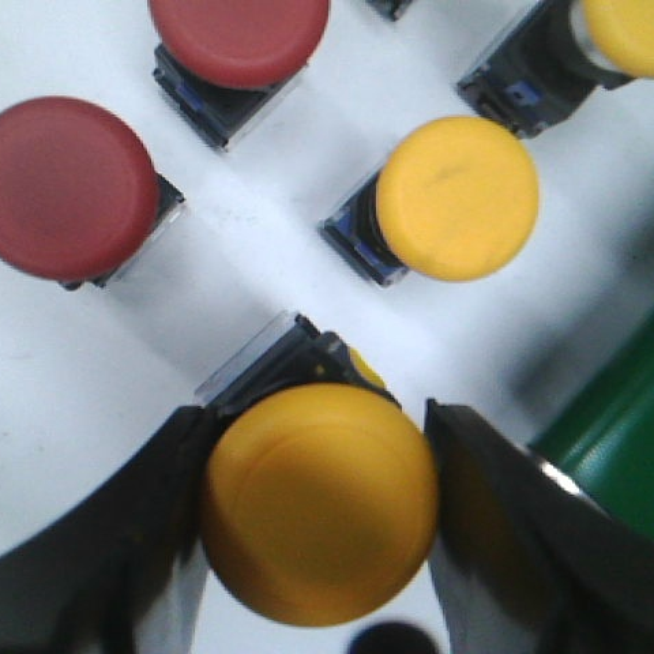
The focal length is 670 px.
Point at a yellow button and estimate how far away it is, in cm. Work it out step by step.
Position in the image: (322, 487)
Endpoints: (319, 384), (319, 624)
Apparent size = 624 − 384 = 240 px
Actual size ≈ 3.5 cm
Distance = focal length × actual size ÷ apparent size = 670 × 3.5 ÷ 240 = 9.8 cm
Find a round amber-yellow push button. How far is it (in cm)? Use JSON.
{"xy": [649, 37], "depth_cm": 15.4}
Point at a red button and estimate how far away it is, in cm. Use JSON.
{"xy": [61, 191], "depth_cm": 13.7}
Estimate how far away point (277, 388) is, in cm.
12.7
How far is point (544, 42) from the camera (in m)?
0.186
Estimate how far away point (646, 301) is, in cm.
24.1
